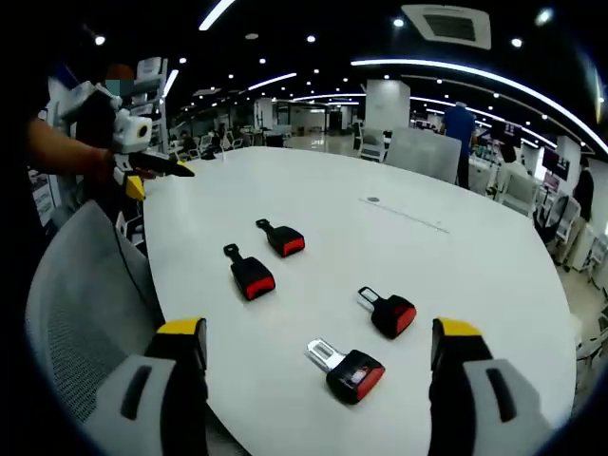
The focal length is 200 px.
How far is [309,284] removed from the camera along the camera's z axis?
11.78 inches

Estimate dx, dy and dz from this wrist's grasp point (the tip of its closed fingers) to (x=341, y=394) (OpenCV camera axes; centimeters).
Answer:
(2.6, 9.7, 2.5)

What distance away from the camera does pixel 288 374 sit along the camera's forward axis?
178 mm

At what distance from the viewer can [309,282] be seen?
0.302 m

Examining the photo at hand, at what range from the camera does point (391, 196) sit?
24.65 inches

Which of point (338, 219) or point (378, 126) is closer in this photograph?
point (338, 219)

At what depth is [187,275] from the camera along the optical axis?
30.2cm

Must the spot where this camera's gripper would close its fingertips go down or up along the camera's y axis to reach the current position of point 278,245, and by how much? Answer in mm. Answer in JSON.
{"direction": "up", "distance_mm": 42}

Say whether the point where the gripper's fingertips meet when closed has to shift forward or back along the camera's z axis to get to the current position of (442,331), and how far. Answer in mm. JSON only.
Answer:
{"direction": "back", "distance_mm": 62}

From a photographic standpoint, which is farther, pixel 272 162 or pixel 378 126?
pixel 378 126

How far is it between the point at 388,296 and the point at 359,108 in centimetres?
663.8

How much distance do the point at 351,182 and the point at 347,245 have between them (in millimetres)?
420

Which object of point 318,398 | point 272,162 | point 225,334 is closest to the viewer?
point 318,398

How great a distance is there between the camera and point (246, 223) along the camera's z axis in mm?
457

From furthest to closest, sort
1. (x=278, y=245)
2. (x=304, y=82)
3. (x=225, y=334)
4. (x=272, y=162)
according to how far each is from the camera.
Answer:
1. (x=304, y=82)
2. (x=272, y=162)
3. (x=278, y=245)
4. (x=225, y=334)

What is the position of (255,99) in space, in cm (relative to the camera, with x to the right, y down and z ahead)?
(-196.5, -473.9, 570.7)

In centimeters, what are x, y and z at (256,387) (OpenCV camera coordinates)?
(-5.8, 16.1, 16.1)

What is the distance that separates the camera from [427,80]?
3634 millimetres

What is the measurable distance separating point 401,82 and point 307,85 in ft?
10.605

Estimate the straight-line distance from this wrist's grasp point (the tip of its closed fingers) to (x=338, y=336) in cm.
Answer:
11.9

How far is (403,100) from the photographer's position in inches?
164.87

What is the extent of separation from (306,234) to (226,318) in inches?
9.46

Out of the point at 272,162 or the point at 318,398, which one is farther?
the point at 272,162

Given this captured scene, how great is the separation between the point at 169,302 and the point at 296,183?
57.7 centimetres

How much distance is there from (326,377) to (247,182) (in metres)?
0.717

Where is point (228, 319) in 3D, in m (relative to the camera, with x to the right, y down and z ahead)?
(-0.111, 0.114, 0.236)

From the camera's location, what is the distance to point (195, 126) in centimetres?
529.1
